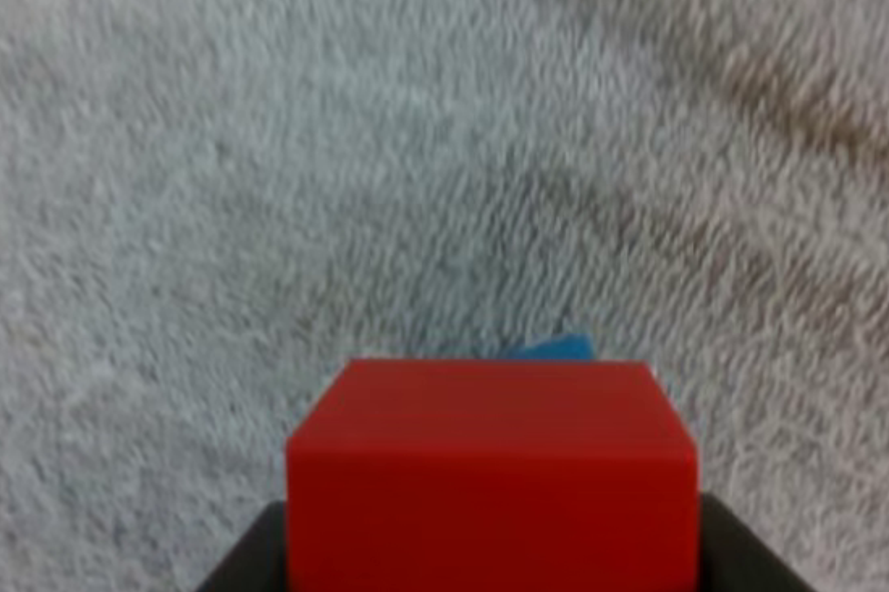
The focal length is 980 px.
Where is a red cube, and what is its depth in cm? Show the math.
Location: (495, 515)
Endpoints: (288, 515), (697, 515)
Size in the image = 697 - 288 = 409 px
Actual size ≈ 3.9 cm
Distance from the camera = focal length * actual size / size in the image = 980 * 3.9 / 409 = 9.3 cm
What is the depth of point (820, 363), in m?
0.187
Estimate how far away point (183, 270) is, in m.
0.191
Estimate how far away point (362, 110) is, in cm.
18.3
